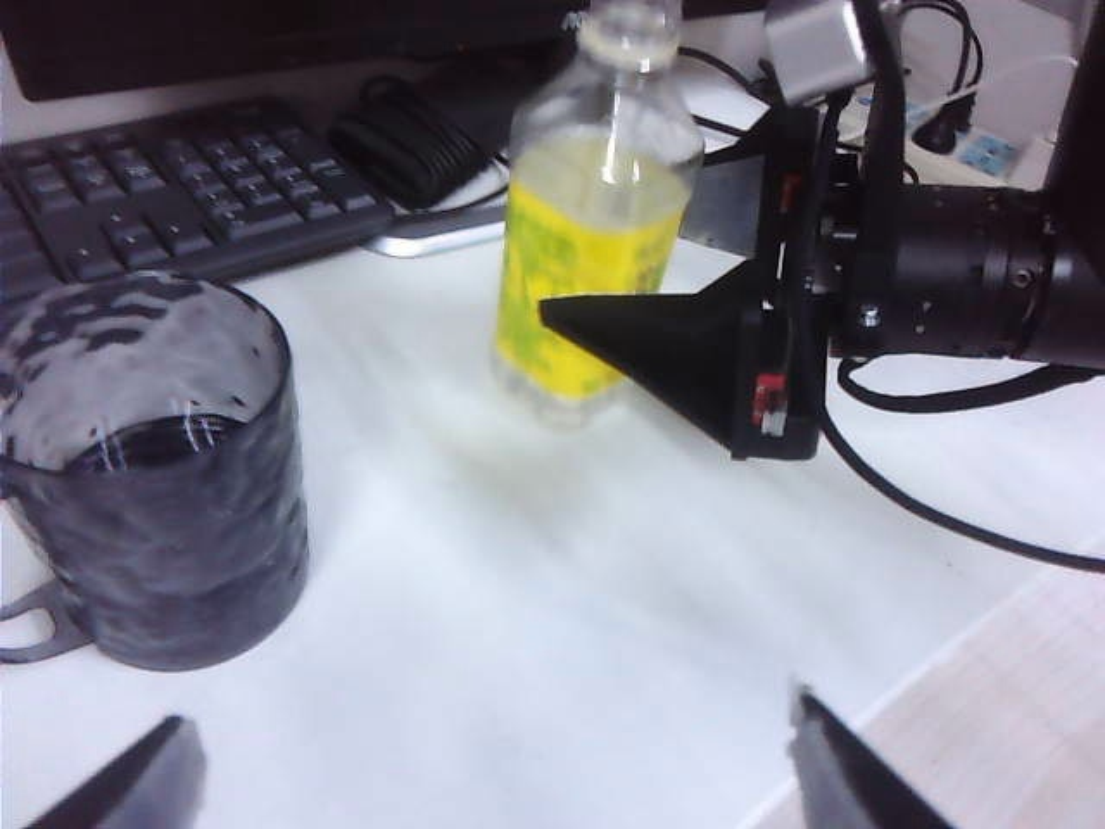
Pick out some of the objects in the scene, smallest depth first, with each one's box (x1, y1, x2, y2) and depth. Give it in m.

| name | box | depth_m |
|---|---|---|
| dark gray mug | [0, 275, 307, 670] | 0.258 |
| black monitor | [0, 0, 763, 100] | 0.305 |
| black keyboard | [0, 100, 394, 302] | 0.378 |
| coiled black cable | [328, 76, 492, 209] | 0.430 |

